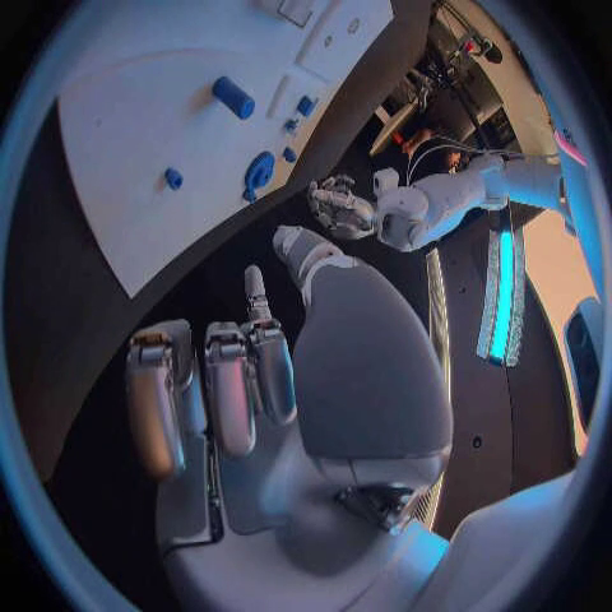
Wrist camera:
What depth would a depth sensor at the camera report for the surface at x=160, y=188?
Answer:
Close to 111 mm.
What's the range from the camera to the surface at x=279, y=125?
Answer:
The camera is 201 mm from the surface at x=279, y=125.
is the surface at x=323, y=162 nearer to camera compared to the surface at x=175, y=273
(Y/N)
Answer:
N
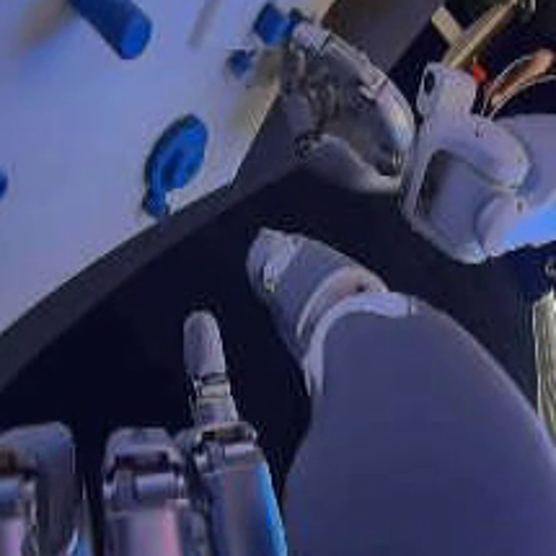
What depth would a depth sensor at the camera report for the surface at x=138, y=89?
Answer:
Close to 203 mm.
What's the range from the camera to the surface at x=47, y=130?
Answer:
The camera is 158 mm from the surface at x=47, y=130.
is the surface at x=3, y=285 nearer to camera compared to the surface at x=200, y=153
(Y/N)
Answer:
Y
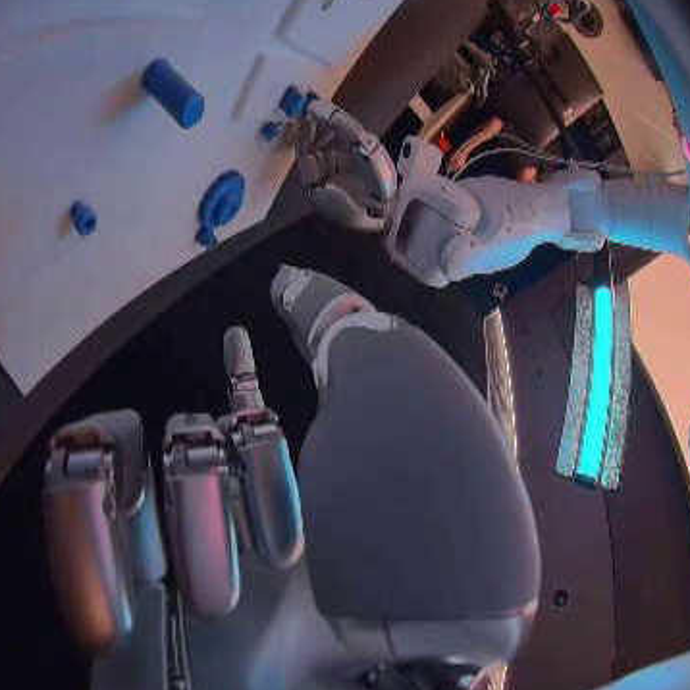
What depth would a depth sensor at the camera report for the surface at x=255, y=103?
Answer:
Close to 181 mm.
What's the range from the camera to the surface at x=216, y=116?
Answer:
The camera is 163 mm from the surface at x=216, y=116.
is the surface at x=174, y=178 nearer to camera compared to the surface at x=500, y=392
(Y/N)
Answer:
Y
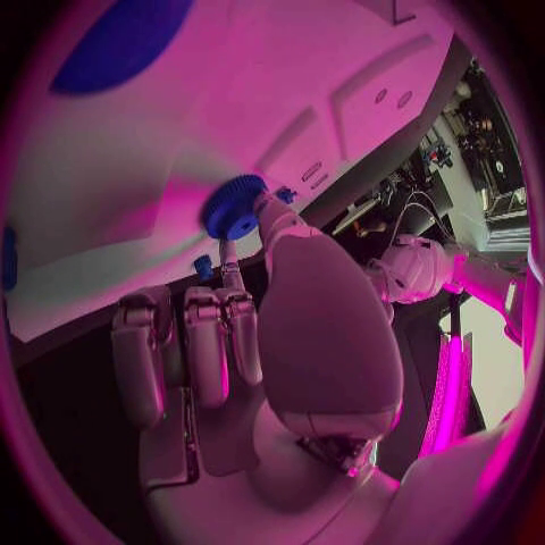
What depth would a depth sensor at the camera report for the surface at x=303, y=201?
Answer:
Close to 223 mm.
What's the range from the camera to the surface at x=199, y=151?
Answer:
The camera is 63 mm from the surface at x=199, y=151.
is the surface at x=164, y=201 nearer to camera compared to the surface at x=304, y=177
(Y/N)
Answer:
Y
